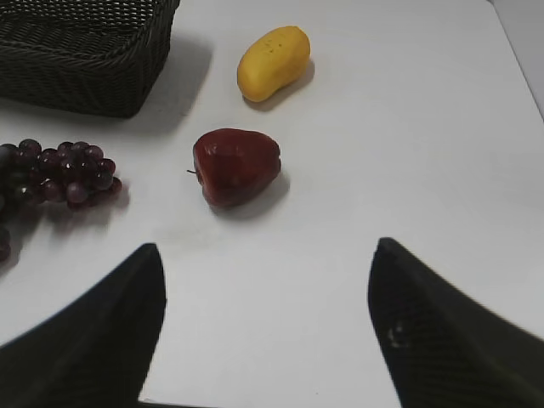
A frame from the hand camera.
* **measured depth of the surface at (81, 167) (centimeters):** 37.4
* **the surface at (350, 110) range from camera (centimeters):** 47.5
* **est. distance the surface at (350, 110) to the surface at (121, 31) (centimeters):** 33.1
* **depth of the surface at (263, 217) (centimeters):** 39.2
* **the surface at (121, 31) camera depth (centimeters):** 56.6
